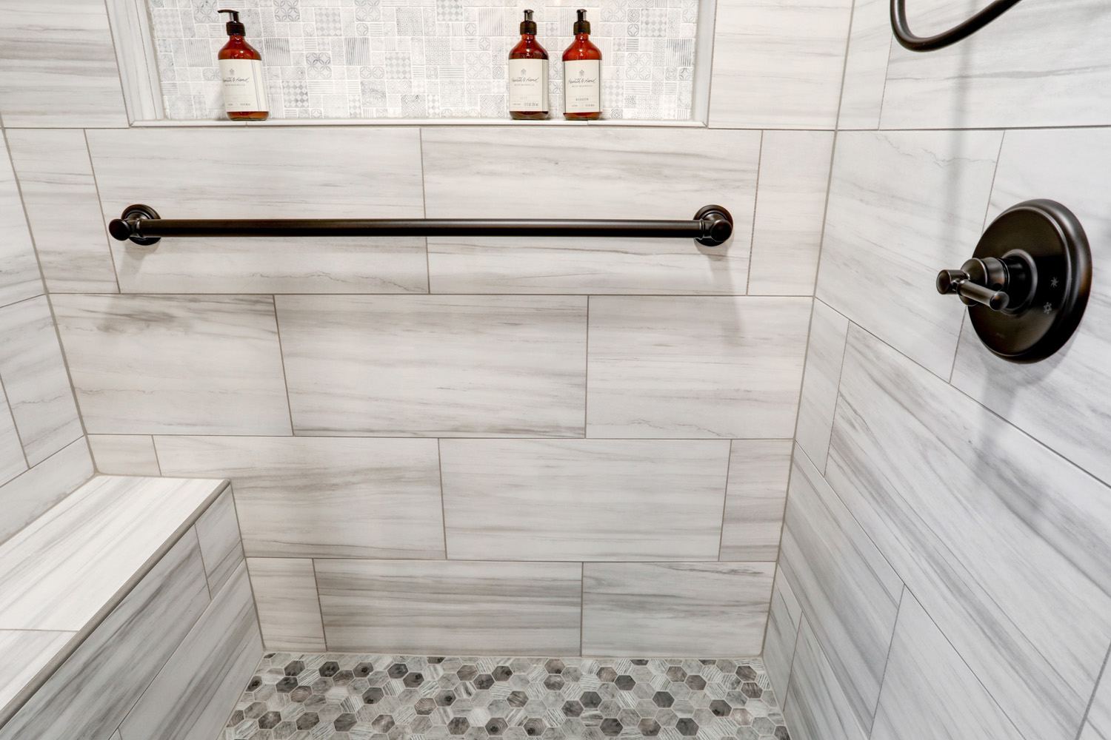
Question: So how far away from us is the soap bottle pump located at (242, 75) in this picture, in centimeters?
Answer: 139.0 cm

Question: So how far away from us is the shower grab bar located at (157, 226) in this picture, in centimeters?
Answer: 137.7 cm

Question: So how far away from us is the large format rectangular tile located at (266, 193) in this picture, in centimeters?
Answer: 144.6 cm

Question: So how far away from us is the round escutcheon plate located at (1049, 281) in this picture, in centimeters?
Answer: 87.3 cm

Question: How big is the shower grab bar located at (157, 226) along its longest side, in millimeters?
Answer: 1082 mm

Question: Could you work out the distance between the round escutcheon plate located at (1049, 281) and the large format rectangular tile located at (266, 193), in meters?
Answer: 1.254 m

